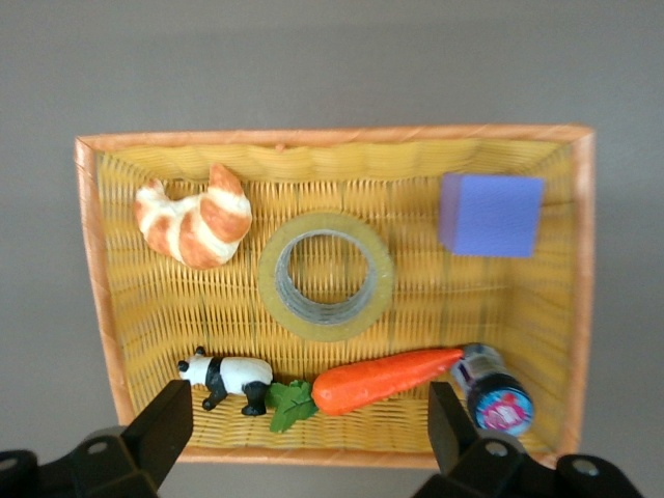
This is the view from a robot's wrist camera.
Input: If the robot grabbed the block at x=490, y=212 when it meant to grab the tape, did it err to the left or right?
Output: right
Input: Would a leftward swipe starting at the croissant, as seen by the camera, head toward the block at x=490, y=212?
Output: no
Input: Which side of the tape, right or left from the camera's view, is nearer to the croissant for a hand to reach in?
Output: left
